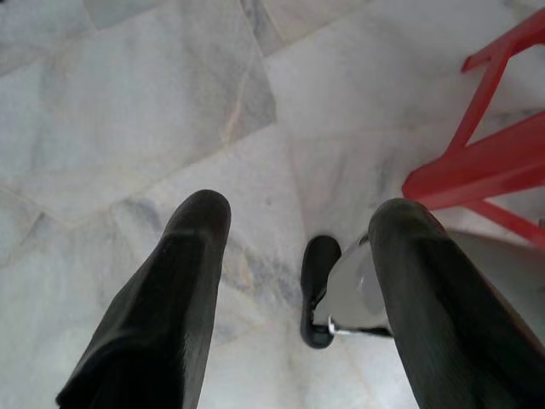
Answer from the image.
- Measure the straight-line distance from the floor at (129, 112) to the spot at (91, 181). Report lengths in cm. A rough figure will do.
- The distance is about 15 cm.
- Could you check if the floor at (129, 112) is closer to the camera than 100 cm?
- Yes
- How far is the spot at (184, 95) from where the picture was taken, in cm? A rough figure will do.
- I'd say 68 cm.
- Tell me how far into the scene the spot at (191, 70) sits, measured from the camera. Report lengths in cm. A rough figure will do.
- I'd estimate 68 cm.
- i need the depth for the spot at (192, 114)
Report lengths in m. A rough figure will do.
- 0.68 m or so.
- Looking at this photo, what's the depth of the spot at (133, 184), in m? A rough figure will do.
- Its depth is about 0.66 m.
